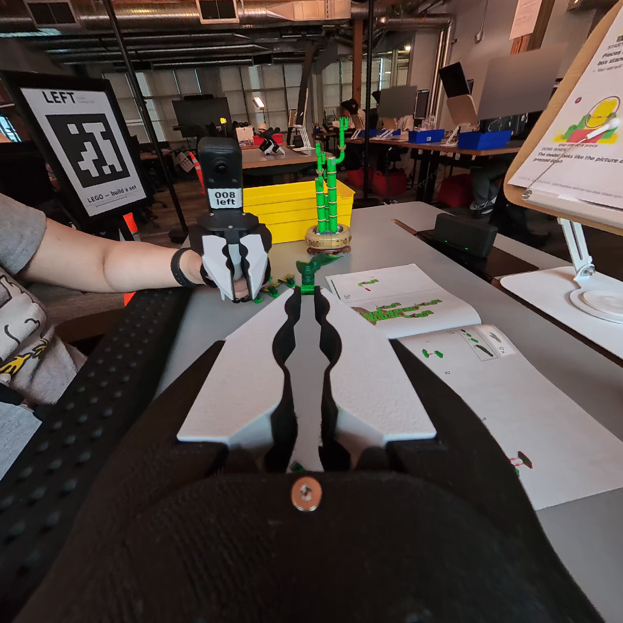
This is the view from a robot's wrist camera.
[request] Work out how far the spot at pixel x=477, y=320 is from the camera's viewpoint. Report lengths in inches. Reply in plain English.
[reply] The spot at pixel x=477, y=320 appears at a camera distance of 14.0 in.
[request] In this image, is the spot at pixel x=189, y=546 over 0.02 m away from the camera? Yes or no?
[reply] Yes.
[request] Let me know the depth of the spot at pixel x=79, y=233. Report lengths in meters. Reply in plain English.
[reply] From where the picture was taken, the spot at pixel x=79, y=233 is about 0.449 m away.
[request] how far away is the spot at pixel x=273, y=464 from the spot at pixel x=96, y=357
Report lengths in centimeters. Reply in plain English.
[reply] Measured point to point, the spot at pixel x=96, y=357 and the spot at pixel x=273, y=464 are 26.6 cm apart.
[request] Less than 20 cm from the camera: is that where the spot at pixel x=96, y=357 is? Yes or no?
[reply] No.
